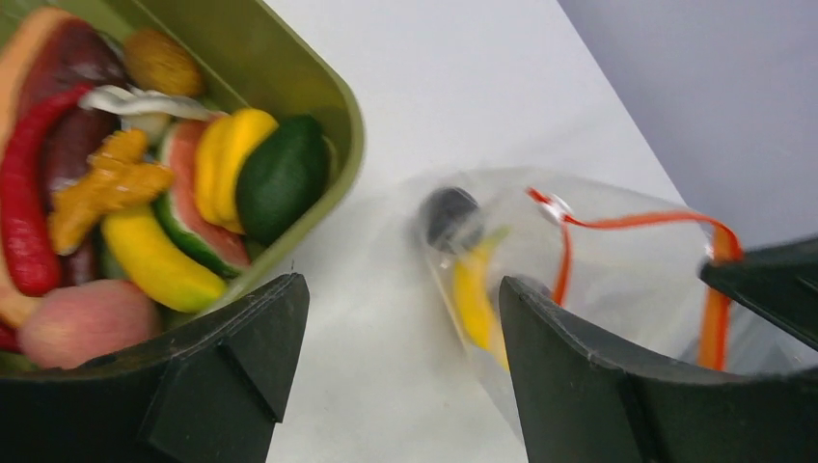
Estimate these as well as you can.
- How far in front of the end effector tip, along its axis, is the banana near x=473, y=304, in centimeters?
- That'd be 12.6 centimeters.
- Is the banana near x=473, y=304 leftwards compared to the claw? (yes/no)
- no
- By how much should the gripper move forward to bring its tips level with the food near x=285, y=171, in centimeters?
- That'd be 12.4 centimeters.
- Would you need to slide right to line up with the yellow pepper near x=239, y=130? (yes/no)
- no
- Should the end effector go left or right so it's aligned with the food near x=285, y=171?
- Left, that's it.
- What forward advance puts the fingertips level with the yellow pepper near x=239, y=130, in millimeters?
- Around 171 millimeters to go.
